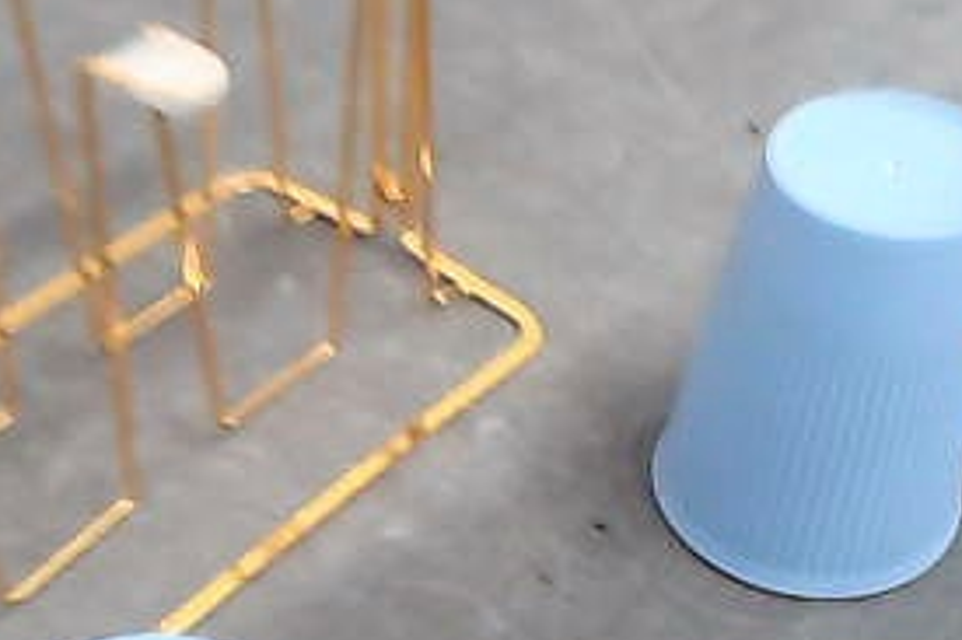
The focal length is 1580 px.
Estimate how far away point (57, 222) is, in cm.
51.8
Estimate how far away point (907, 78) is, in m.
0.57
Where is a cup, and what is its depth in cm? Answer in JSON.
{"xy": [809, 470], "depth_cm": 38.7}
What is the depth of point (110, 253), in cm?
50.3
